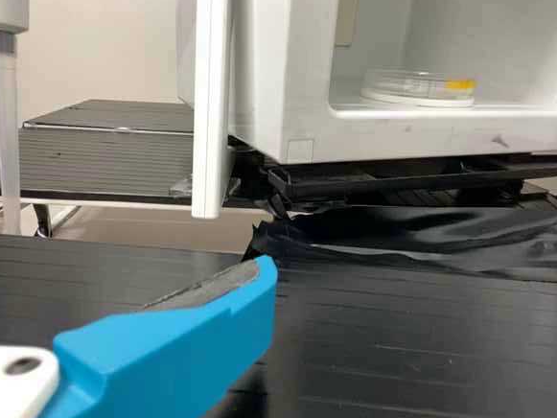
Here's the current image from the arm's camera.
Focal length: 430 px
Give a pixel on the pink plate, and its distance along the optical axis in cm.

not in frame

Guess how far the point at (92, 15) is from the lens. Use cm.

91.0 centimetres

Find the dish and give the pixel.

(420, 88)

What's nearer the camera in this picture, the point at (69, 99) or the white cabinet at pixel (440, 132)?

the white cabinet at pixel (440, 132)

